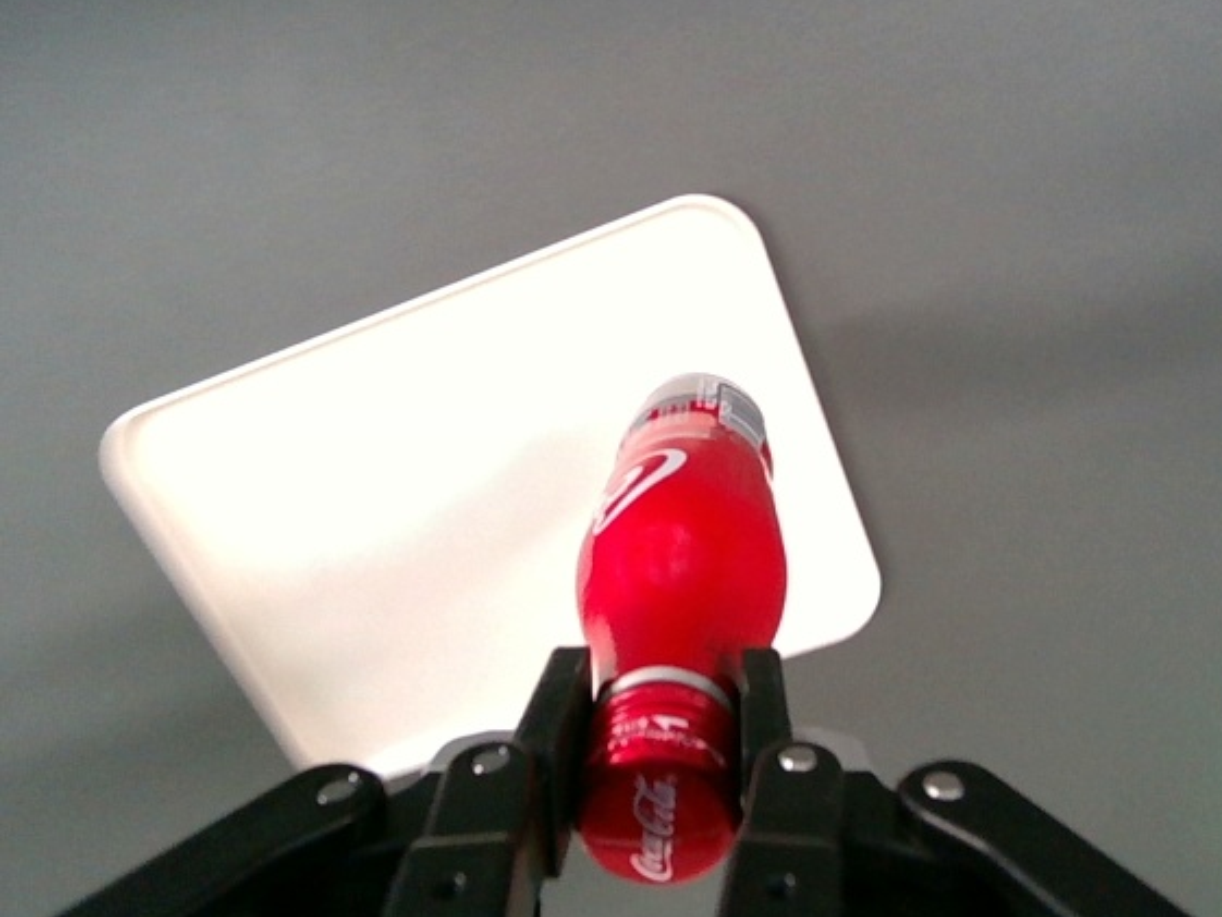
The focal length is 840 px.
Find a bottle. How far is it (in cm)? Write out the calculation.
Location: (678, 549)
Opposite edges: (582, 628), (778, 628)
Span in pixels = 778 - 582 = 196 px
Physical span ≈ 3.9 cm
Distance from the camera = focal length · physical span / span in pixels = 840 · 3.9 / 196 = 16.7 cm
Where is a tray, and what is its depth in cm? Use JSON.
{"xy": [412, 491], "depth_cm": 44.8}
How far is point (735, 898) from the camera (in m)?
0.076
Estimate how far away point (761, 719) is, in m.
0.121
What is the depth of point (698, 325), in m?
0.422
